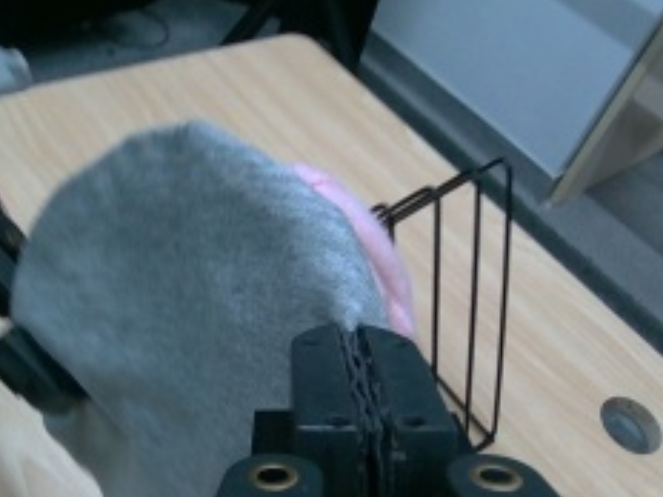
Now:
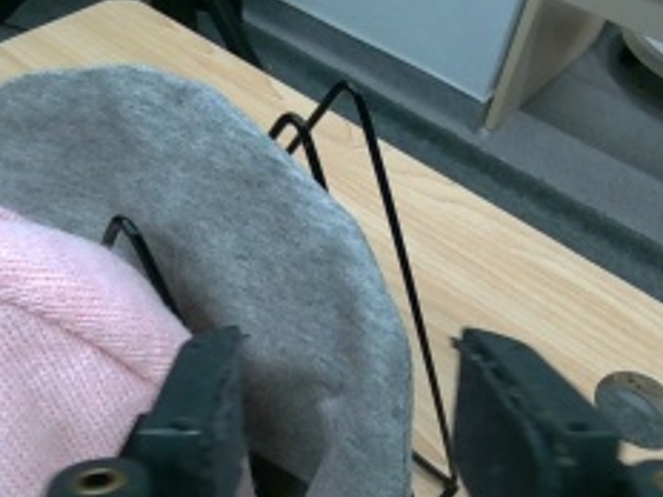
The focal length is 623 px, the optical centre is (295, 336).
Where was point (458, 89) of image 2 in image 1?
[534, 162]
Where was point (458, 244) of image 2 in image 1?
[524, 281]
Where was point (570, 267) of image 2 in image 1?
[602, 317]
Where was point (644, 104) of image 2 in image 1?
out of view
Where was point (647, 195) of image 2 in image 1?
out of view
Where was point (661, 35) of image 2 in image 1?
out of view
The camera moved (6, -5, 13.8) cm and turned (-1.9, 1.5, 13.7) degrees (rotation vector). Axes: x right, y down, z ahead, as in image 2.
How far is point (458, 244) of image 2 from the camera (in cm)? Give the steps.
In image 1: (524, 281)
Lens distortion: small
Corrected for the turn = (524, 281) rotated by (1.9, -1.5, -13.7) degrees = (485, 210)
Parallax in y = 210 − 244 = -34 px
Pixels from centre = 210 − 336 = -126 px
Depth = (focal length × move down − pixels from centre × move ahead) ÷ parallax = (623 × (-5) − (-126) × 13.8) ÷ (-34) = (-3115 − (-1738.8)) ÷ (-34) = -1376.2 ÷ (-34) = 40.5 cm
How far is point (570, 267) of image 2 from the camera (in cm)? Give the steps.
In image 1: (602, 317)
Lens distortion: small
Corrected for the turn = (602, 317) rotated by (1.9, -1.5, -13.7) degrees = (568, 227)
Parallax in y = 227 − 267 = -40 px
Pixels from centre = 227 − 336 = -109 px
Depth = (focal length × move down − pixels from centre × move ahead) ÷ parallax = (623 × (-5) − (-109) × 13.8) ÷ (-40) = (-3115 − (-1504.2)) ÷ (-40) = -1610.8 ÷ (-40) = 40.3 cm
